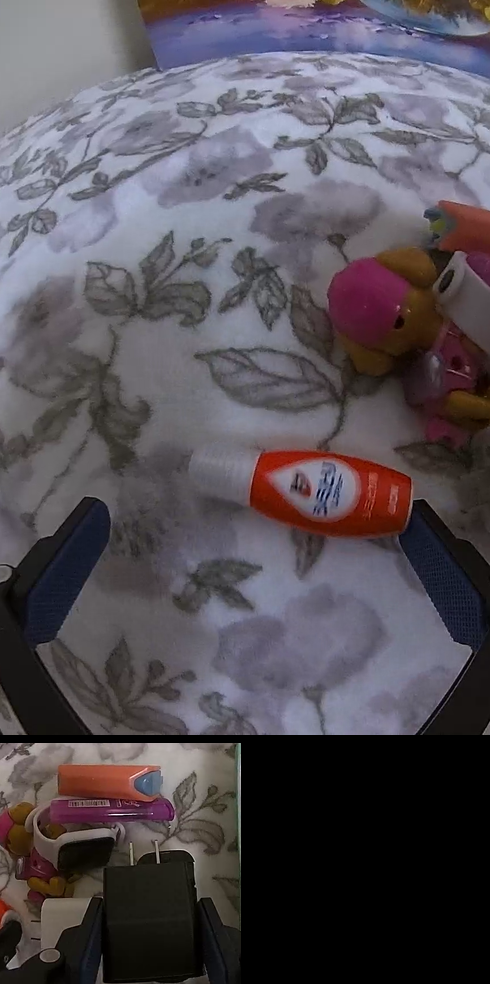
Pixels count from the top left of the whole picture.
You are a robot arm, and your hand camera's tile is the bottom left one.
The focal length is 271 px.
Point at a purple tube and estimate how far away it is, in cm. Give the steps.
Pixel: (110, 810)
Edges: (49, 811), (174, 810)
Size in the image = √((174 − 49)² + (811 − 810)²) = 125 px
True size ≈ 8.0 cm
Distance = focal length × true size / size in the image = 271 × 8.0 / 125 = 17.3 cm
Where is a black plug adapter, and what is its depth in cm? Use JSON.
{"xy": [149, 921], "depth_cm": 10.4}
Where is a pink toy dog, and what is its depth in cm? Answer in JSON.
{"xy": [13, 828], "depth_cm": 16.9}
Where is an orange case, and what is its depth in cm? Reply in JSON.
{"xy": [105, 781], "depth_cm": 16.7}
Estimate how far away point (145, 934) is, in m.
0.101
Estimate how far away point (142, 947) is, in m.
0.099
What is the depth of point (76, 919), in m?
0.146
